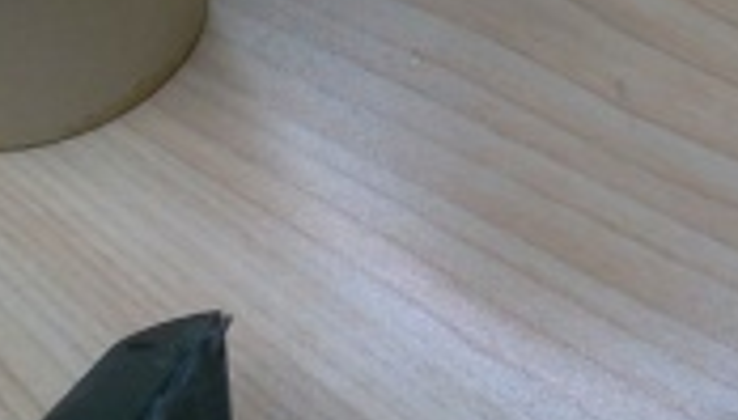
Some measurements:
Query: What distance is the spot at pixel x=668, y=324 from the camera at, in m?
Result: 0.112m
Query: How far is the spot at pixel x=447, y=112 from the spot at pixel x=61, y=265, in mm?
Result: 57mm
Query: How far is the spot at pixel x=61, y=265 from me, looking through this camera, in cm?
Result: 12.4cm
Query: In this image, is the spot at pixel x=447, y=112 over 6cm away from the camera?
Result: Yep
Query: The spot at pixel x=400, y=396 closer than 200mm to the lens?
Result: Yep
